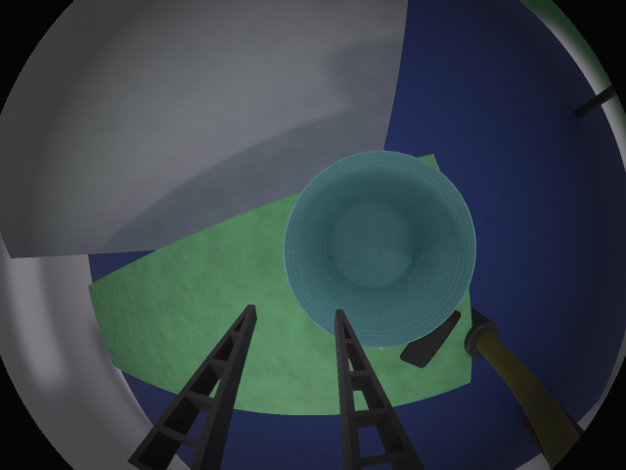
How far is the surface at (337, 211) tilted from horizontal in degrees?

Approx. 80 deg

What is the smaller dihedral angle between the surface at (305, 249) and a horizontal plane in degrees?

Approx. 82 deg

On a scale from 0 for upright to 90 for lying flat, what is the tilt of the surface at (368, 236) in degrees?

Approx. 90 deg

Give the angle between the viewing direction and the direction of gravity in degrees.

Approx. 13 deg

